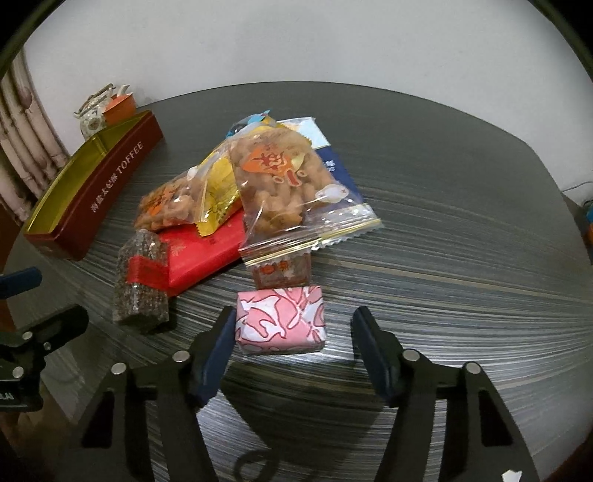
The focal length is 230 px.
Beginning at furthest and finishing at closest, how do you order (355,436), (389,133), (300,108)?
(300,108) → (389,133) → (355,436)

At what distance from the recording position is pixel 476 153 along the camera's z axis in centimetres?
22.6

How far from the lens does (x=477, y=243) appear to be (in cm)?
15.4

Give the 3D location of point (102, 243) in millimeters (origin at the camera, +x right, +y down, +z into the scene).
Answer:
(-205, -9, 182)

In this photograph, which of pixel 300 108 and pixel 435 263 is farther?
pixel 300 108

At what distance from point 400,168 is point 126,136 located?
32.9 cm

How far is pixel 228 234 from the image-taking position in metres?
0.153

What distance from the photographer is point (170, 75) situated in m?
0.367

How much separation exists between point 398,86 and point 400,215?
0.340 metres

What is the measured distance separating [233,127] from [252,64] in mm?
294

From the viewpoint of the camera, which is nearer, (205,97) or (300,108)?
(300,108)

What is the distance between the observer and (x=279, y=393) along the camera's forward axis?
0.374 ft

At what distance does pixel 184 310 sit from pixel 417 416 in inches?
5.82

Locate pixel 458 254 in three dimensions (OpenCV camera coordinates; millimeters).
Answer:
(132, 2, 151)

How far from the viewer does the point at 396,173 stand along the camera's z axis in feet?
0.658

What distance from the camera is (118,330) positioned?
135 mm

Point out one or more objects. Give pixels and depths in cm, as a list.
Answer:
- dark sesame bar packet (143, 282): 11.9 cm
- red flat box (205, 251): 14.8 cm
- pink-and-white wrapped block (281, 320): 11.0 cm

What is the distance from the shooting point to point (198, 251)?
149mm
